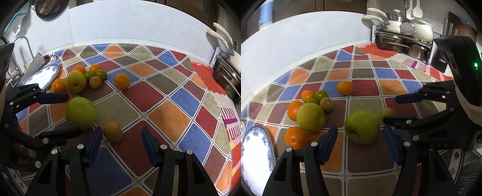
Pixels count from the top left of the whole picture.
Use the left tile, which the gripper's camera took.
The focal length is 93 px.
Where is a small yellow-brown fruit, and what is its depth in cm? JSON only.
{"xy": [113, 131], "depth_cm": 11.8}
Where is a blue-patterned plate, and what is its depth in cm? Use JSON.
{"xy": [45, 75], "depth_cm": 25.3}
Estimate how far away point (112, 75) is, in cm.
23.6
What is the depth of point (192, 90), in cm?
20.8
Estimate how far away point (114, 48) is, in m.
0.318
